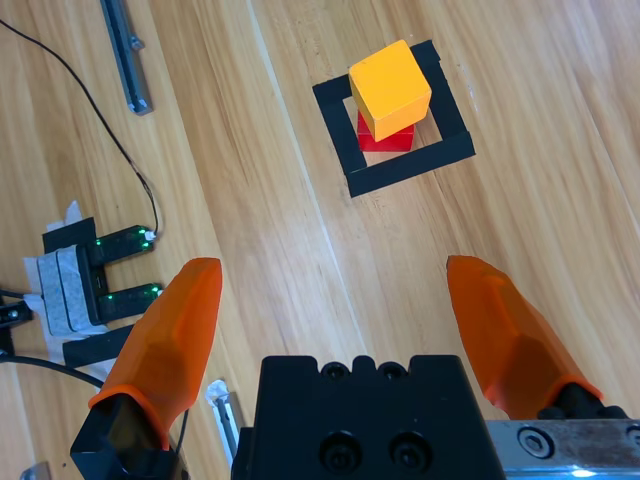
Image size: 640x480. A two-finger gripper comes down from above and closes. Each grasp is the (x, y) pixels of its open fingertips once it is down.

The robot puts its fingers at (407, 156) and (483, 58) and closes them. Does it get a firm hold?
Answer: No

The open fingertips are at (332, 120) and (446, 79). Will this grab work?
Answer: Yes

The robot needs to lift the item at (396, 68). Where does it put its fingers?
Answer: [[348, 122], [430, 80]]

